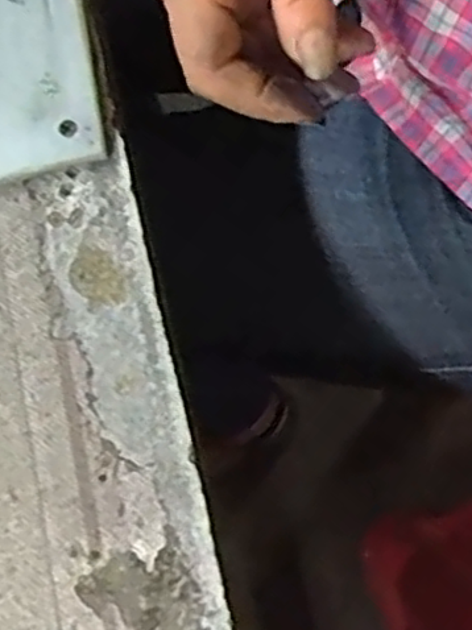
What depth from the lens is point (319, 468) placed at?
0.843m

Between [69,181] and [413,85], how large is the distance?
181 millimetres

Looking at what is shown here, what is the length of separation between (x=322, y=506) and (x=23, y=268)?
2.000ft

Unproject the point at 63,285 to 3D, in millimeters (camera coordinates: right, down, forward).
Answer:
(-58, -12, 295)

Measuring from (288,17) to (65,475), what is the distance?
0.169 meters

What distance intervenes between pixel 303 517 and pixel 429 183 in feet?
1.743

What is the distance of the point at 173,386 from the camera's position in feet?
0.923

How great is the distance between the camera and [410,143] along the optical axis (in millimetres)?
384

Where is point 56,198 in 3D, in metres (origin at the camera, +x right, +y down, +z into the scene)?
(-0.063, -0.043, 0.301)

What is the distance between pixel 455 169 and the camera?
369 mm

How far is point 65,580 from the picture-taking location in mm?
276

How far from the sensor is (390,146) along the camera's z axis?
1.263 ft

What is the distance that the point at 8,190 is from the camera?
0.992 feet

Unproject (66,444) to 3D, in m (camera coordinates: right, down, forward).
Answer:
(-0.053, 0.041, 0.284)

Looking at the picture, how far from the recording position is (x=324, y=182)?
39.4 cm

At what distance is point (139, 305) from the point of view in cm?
28.9

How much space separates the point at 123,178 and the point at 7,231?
0.145 ft
